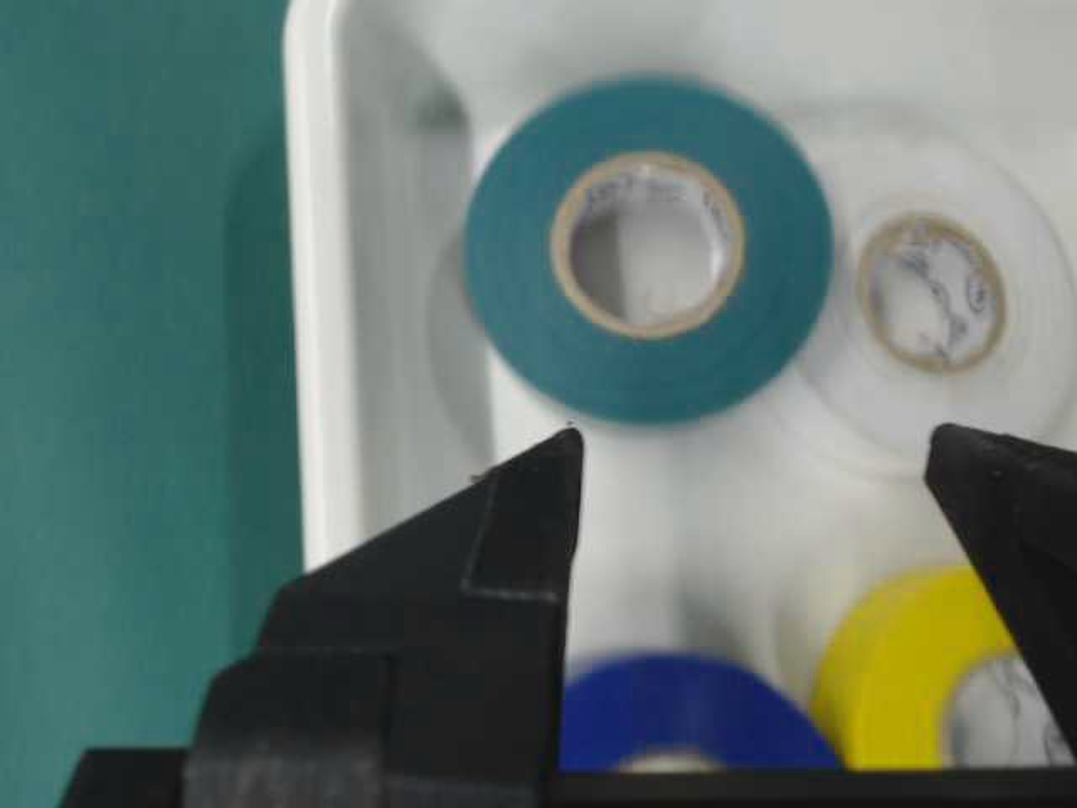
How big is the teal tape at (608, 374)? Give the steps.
True span ≈ 7.6 cm
Opposite edges: (466, 250), (832, 250)
Span in the image = 832 - 466 = 366 px
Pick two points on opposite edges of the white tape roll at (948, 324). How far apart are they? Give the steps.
True span ≈ 8.1 cm
Opposite edges: (914, 471), (946, 136)
Span in the image = √((946 - 914)² + (471 - 136)²) = 337 px
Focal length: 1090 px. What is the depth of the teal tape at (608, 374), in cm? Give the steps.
Depth = focal length × true span / span in the image = 1090 × 7.6 / 366 = 22.6 cm
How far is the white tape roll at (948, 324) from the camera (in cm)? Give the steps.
Depth = focal length × true span / span in the image = 1090 × 8.1 / 337 = 26.2 cm
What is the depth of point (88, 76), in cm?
22.4
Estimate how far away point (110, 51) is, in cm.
22.6
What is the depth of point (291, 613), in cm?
9.7
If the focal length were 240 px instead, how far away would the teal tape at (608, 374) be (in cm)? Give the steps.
Depth = focal length × true span / span in the image = 240 × 7.6 / 366 = 5.0 cm
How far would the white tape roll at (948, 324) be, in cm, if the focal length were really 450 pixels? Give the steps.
Depth = focal length × true span / span in the image = 450 × 8.1 / 337 = 10.8 cm
